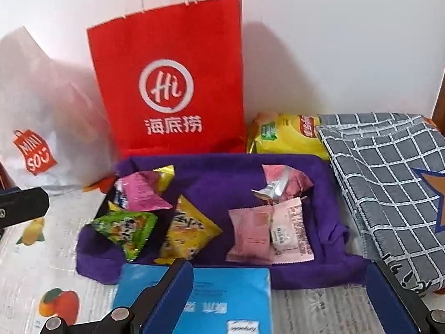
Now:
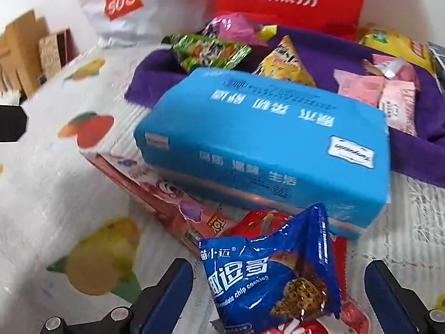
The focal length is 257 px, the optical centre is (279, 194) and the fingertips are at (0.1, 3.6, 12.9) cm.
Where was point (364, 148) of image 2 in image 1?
[251, 322]
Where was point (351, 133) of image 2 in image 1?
[240, 312]
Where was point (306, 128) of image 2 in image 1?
[210, 319]
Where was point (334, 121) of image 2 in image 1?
[227, 306]
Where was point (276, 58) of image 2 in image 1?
[178, 228]
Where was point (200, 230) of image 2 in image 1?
out of view
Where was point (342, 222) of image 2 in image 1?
out of view
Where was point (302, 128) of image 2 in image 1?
[207, 320]
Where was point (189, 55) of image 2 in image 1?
[111, 234]
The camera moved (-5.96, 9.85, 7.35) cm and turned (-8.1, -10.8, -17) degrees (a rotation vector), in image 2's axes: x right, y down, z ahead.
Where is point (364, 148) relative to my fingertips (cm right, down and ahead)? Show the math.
Match in image 1: (251, 322)
Lens distortion: too large to triangulate
Depth ≈ 13.8 cm
Right of the camera ≈ 4.8 cm
Down from the camera ≈ -2.6 cm
Offset = (right, down, depth) - fingertips = (4.8, -2.6, 13.8) - (0.1, 3.6, 12.9) = (4.7, -6.2, 0.9) cm
Would the fingertips close on that exact spot? no
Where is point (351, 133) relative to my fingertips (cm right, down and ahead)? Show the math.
Match in image 1: (240, 312)
Lens distortion: too large to triangulate
Depth ≈ 14.3 cm
Right of the camera ≈ 4.2 cm
Down from the camera ≈ -3.5 cm
Offset = (right, down, depth) - fingertips = (4.2, -3.5, 14.3) - (0.1, 3.6, 12.9) = (4.1, -7.1, 1.4) cm
Would the fingertips close on that exact spot? no
